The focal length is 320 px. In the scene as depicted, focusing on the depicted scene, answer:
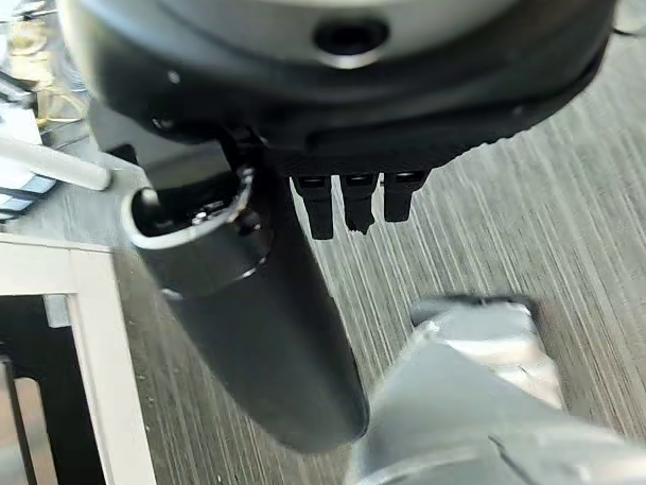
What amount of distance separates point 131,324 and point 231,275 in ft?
2.774

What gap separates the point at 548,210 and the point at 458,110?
0.631 meters

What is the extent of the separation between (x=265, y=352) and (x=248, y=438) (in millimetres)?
723

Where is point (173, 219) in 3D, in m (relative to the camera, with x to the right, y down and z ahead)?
(-0.031, -0.005, 0.066)

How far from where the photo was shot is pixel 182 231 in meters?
0.061

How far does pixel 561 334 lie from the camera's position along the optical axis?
538 millimetres

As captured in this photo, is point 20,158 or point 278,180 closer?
point 278,180

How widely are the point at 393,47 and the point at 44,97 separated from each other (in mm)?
1274

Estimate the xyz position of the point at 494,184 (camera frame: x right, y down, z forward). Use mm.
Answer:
(312, -105, 593)

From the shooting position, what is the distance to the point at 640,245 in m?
0.523

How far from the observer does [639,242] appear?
1.721 ft

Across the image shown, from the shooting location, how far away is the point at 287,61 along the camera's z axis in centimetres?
4.5

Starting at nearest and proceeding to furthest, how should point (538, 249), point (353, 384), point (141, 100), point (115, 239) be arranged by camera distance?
point (141, 100), point (353, 384), point (538, 249), point (115, 239)

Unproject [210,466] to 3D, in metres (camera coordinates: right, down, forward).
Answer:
(-0.249, 0.496, 0.680)

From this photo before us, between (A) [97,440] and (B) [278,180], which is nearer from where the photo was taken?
(B) [278,180]

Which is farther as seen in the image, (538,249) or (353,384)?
(538,249)

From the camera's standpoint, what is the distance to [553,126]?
22.77 inches

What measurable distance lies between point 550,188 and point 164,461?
37.64 inches

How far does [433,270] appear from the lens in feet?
1.983

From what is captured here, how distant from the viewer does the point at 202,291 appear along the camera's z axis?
65 mm

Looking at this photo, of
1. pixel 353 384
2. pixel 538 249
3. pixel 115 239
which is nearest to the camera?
pixel 353 384

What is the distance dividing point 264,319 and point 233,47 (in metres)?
0.052

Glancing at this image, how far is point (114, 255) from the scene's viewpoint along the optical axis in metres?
0.788
